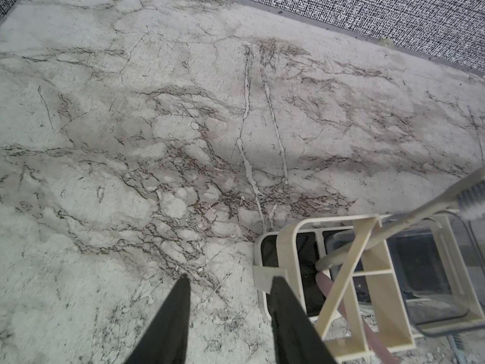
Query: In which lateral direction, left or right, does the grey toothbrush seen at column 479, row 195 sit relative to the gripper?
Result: right
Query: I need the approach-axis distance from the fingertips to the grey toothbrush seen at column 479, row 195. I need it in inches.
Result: 1.1
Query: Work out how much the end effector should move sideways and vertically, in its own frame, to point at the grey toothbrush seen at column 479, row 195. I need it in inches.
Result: 4.6 to the right, then 0.8 up
